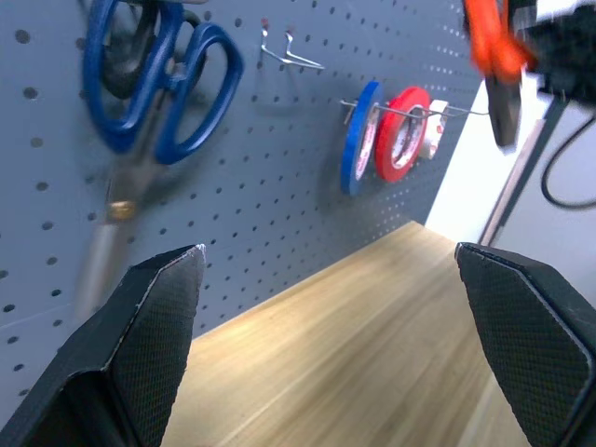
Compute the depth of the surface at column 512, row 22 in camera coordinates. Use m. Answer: 0.219 meters
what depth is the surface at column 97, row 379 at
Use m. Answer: 0.057 meters
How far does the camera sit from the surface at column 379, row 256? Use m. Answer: 0.555 meters
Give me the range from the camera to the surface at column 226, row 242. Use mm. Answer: 356 millimeters
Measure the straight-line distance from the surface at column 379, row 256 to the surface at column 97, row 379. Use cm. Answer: 52.2 centimeters
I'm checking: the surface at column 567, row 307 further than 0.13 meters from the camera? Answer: no
